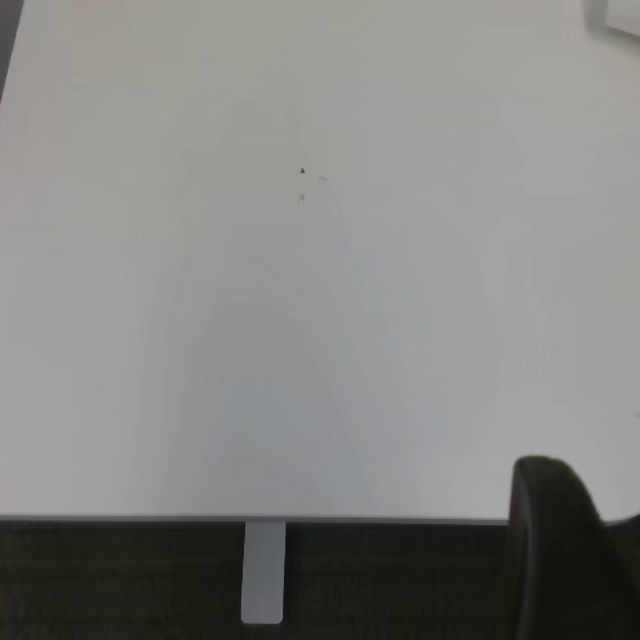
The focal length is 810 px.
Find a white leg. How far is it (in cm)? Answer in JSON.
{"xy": [264, 556], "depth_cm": 125.3}
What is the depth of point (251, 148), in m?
0.562
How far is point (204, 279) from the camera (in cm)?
52.2
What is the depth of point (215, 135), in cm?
56.8
